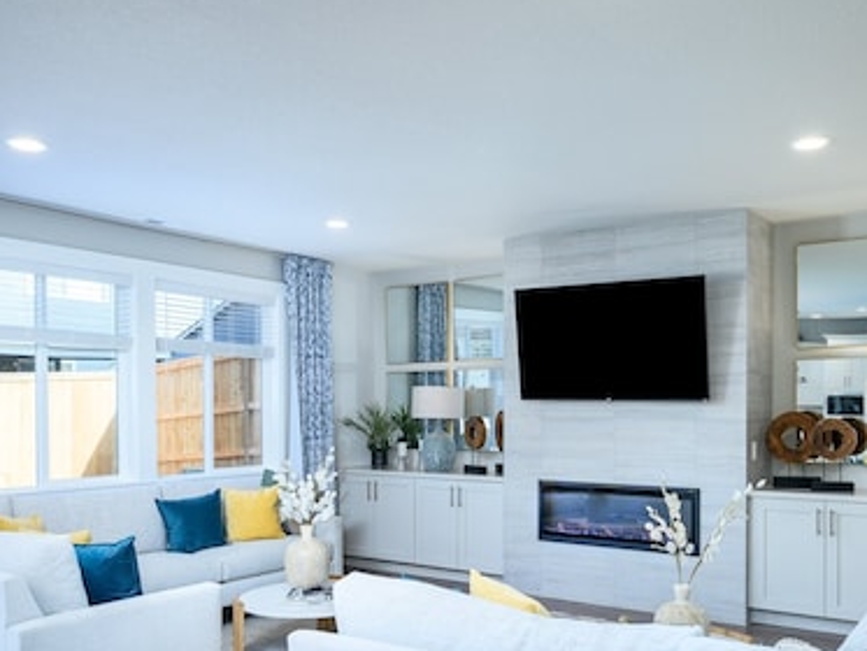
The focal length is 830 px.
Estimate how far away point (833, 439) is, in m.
5.277
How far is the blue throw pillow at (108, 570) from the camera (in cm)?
342.6
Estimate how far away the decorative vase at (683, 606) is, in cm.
303.7
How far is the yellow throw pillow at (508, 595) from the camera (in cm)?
238.9
